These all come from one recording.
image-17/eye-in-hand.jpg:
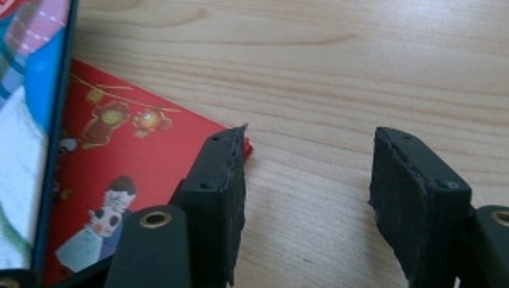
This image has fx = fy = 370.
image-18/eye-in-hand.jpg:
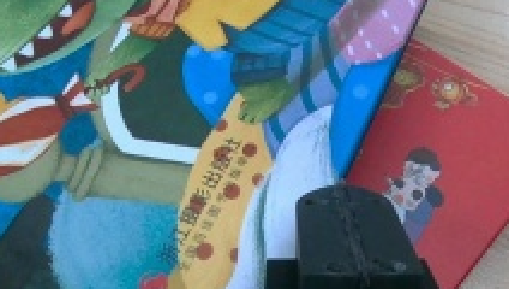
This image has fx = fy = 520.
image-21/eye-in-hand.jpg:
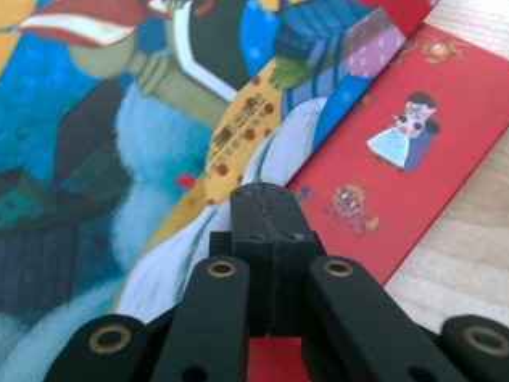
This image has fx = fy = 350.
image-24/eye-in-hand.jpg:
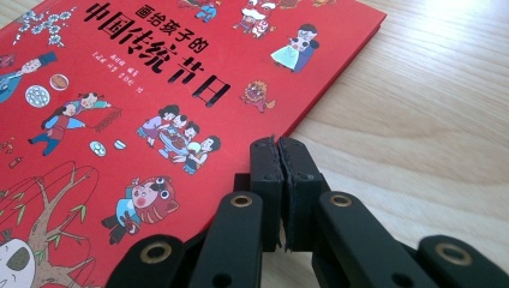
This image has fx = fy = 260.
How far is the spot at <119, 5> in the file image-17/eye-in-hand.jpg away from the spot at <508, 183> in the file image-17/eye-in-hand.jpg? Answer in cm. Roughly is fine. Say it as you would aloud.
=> Seventeen centimetres.
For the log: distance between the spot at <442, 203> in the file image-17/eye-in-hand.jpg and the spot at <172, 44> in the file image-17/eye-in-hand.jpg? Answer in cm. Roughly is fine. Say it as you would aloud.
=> Twelve centimetres.
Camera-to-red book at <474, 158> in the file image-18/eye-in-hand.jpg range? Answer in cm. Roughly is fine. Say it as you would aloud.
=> Fourteen centimetres.
